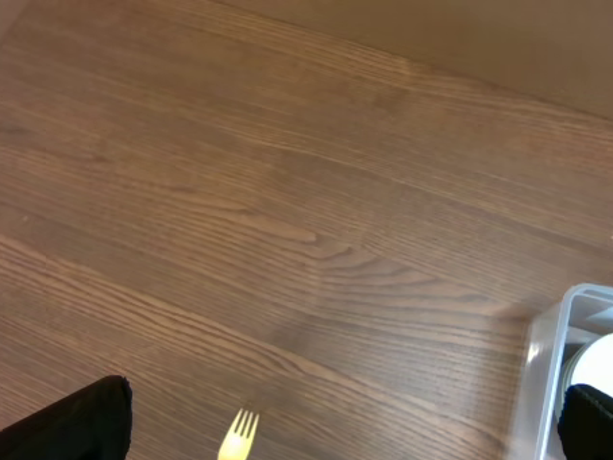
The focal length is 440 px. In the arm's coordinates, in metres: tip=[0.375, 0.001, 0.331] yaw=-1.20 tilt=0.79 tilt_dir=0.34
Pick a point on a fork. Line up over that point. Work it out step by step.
Fork: at (235, 445)
Where the gripper would land: (339, 396)
Offset right in the image ≈ -0.093 m
Offset up in the image ≈ -0.043 m
Image right, in the arm's axes = (cos(yaw), sin(yaw)) = (cos(-1.20), sin(-1.20)) = (0.362, -0.932)
Image up, in the arm's axes = (-sin(yaw), cos(yaw)) = (0.932, 0.362)
Move = offset right × image right + offset up × image up = -0.093 × (0.362, -0.932) + (-0.043) × (0.932, 0.362) = (-0.074, 0.071) m
Goal = tip + move = (0.375, 0.001) + (-0.074, 0.071) = (0.301, 0.072) m
Length of the move = √((-0.074)² + 0.071²) = 0.103 m
Lined up already (within 0.02 m)? 0.103 ≥ 0.02, so no
